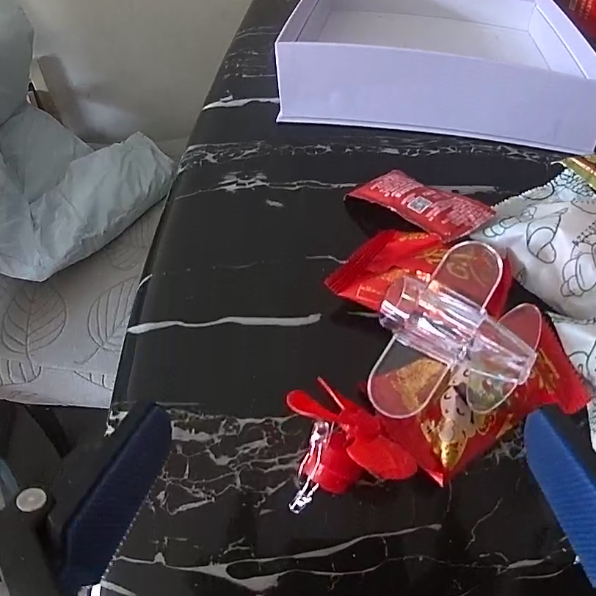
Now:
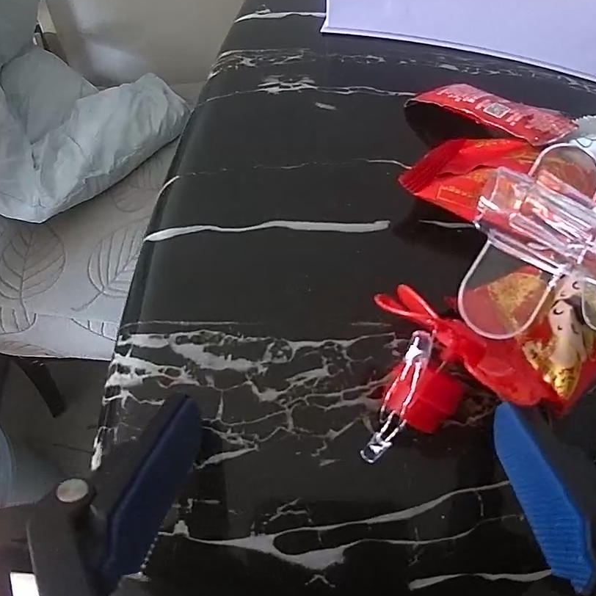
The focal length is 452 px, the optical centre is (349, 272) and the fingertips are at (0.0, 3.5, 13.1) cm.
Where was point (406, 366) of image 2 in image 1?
[312, 446]
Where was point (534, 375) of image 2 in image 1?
[427, 447]
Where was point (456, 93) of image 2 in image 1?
[387, 187]
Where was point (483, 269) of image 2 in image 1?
[389, 360]
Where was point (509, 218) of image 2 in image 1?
[405, 321]
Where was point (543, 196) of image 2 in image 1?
[434, 300]
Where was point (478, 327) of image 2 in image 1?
[382, 408]
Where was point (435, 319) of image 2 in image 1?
[341, 407]
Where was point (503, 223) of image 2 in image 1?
[402, 324]
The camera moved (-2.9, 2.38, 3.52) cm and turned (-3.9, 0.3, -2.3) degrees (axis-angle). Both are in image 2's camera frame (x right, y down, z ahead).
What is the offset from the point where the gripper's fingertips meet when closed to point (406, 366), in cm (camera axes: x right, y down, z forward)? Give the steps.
Same point in image 1: (312, 446)
Lens distortion: small
Without the rotation = (312, 446) rotated by (3.9, -0.3, 2.3) degrees = (304, 410)
Shift in x = 304 - 406 = -102 px
Pixels from centre = 304 - 349 = -45 px
Depth = (focal length * move right - pixels from centre * move ahead) / shift = (452 * (-2.9) - (-45) * 3.52) / (-102) = (-1310.8 - (-158.4)) / (-102) = -1152.4 / (-102) = 11.3 cm
Right of the camera = (x - centre x) * depth / focal length = (406 - 349) * 11.3 / 452 = 1.4 cm
Down from the camera = (y - centre y) * depth / focal length = (366 - 272) * 11.3 / 452 = 2.4 cm
From the fingertips = (right, down, depth) - fingertips = (1.4, 2.4, 11.3) - (0.0, 3.5, 13.1) = (1.4, -1.1, -1.8) cm
Between the fingers? maybe
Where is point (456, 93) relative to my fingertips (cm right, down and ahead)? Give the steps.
Same point in image 1: (387, 187)
Lens distortion: too large to triangulate
Estimated depth ≈ 19.3 cm
Right of the camera ≈ 5.0 cm
Down from the camera ≈ -8.3 cm
From the fingertips = (right, down, depth) - fingertips = (5.0, -8.3, 19.3) - (0.0, 3.5, 13.1) = (5.0, -11.8, 6.2) cm
Between the fingers? no
